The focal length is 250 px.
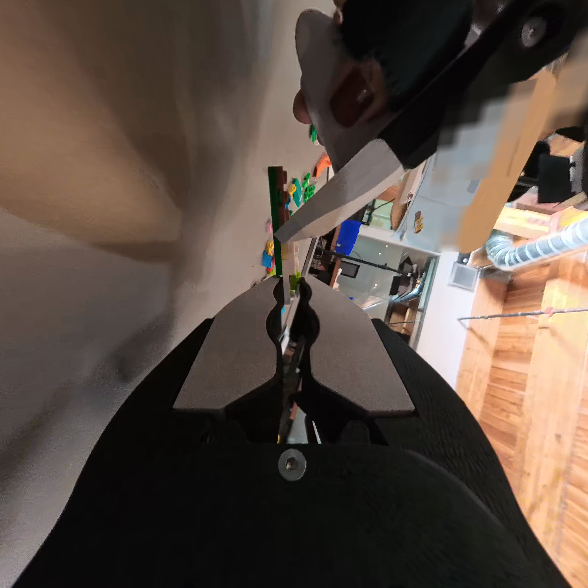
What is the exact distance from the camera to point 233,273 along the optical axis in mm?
156

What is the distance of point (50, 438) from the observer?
6.5cm

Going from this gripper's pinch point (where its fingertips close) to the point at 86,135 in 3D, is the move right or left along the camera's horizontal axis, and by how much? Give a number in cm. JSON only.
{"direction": "left", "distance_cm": 4.4}

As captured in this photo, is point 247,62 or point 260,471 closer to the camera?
point 260,471

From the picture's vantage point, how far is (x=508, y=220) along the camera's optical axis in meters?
2.656

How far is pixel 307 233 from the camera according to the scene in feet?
0.349

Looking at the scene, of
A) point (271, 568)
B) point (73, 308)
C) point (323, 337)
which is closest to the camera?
point (271, 568)

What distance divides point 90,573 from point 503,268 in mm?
3752

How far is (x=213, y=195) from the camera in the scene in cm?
10.7

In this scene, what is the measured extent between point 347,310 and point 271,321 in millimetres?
30

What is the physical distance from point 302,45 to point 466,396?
14.986ft

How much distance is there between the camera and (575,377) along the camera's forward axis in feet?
7.884

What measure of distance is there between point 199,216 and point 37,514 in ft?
0.339

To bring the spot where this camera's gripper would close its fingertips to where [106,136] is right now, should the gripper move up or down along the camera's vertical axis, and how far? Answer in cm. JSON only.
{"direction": "up", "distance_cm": 2.6}

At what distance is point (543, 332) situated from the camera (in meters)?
2.515

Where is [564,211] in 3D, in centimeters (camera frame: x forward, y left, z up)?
(252.4, -276.5, 84.4)

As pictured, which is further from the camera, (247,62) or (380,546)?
(247,62)

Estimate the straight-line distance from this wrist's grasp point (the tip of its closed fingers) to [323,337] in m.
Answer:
0.064

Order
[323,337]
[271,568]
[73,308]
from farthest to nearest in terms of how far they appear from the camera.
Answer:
[323,337], [73,308], [271,568]

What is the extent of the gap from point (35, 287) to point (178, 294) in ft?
0.170

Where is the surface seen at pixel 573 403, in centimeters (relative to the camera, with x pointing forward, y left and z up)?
(237.3, -268.5, -105.3)

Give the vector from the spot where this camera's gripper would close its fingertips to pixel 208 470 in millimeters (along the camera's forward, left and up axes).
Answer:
(-95, 17, -44)

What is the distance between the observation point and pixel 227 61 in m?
0.089

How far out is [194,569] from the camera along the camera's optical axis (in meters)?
0.037

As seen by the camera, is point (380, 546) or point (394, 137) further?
point (394, 137)

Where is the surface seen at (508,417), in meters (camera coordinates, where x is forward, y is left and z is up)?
(3.066, -2.666, -1.536)

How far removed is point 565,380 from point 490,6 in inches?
142.30
